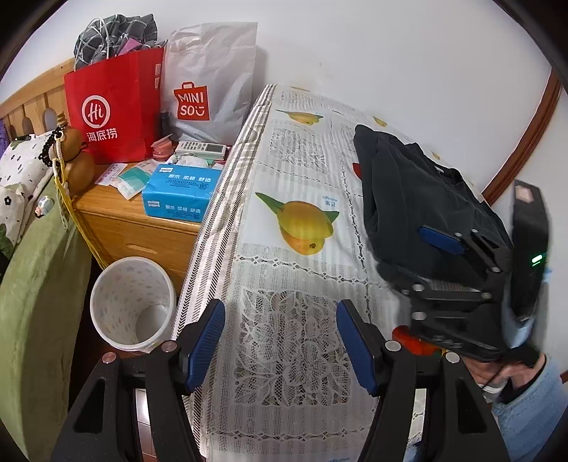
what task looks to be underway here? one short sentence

It looks like someone is using handheld grippers to handle or fold a black garment on a table.

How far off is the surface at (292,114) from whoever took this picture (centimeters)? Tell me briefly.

Roughly 33.2 cm.

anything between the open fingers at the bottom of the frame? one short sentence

No, the fingers are open and not holding anything.

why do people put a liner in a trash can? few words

to keep it clean

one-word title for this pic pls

Laundry

